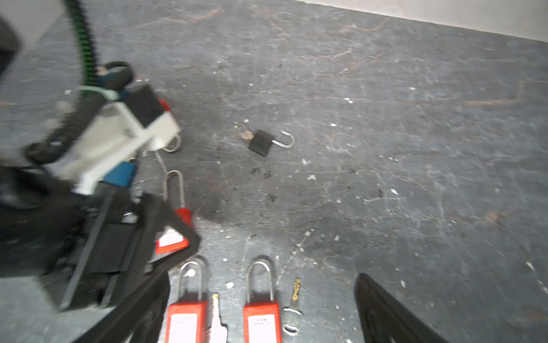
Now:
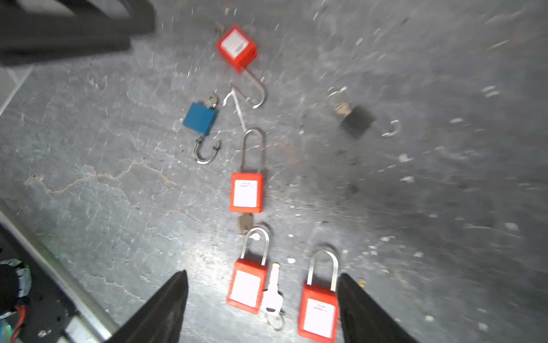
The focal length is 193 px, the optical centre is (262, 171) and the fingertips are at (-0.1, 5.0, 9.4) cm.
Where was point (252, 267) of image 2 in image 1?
[187, 305]
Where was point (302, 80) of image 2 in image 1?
[211, 121]
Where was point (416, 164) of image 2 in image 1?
[314, 164]
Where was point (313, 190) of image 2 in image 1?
[238, 209]
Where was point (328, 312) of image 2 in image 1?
[271, 323]
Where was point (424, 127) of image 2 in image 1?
[312, 135]
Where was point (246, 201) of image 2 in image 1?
[173, 240]
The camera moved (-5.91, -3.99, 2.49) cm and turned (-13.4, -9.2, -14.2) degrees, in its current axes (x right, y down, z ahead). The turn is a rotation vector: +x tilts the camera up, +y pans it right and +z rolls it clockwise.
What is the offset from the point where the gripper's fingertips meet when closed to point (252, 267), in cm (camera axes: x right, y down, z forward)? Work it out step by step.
In image 1: (187, 305)
Lens distortion: small
Without the rotation = (187, 305) rotated by (13.4, 9.2, 14.2) degrees = (206, 227)
Disparity in x = 206 − 252 = -46 px
Pixels from centre = 206 − 262 = -56 px
Depth = (focal length × move right − pixels from centre × move ahead) / disparity = (193 × (-5.91) − (-56) × 2.49) / (-46) = (-1140.63 − (-139.44)) / (-46) = -1001.19 / (-46) = 21.8 cm
Right of the camera ≈ -1.1 cm
Down from the camera ≈ 10.0 cm
Offset = (right, down, depth) − fingertips = (-1.1, 10.0, 21.8) − (-0.1, 5.0, 9.4) = (-1.0, 5.0, 12.4) cm
Is that point where the fingertips would close? no
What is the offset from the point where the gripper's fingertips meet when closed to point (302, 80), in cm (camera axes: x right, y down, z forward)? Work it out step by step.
In image 1: (211, 121)
Lens distortion: small
Without the rotation = (211, 121) rotated by (13.4, 9.2, 14.2) degrees = (260, 63)
Disparity in x = 260 − 302 = -42 px
Pixels from centre = 260 − 262 = -2 px
Depth = (focal length × move right − pixels from centre × move ahead) / disparity = (193 × (-5.91) − (-2) × 2.49) / (-42) = (-1140.63 − (-4.98)) / (-42) = -1135.65 / (-42) = 27.0 cm
Right of the camera ≈ 5.7 cm
Down from the camera ≈ -12.0 cm
Offset = (right, down, depth) − fingertips = (5.7, -12.0, 27.0) − (-0.1, 5.0, 9.4) = (5.8, -17.0, 17.6) cm
Is that point where the fingertips would close? no
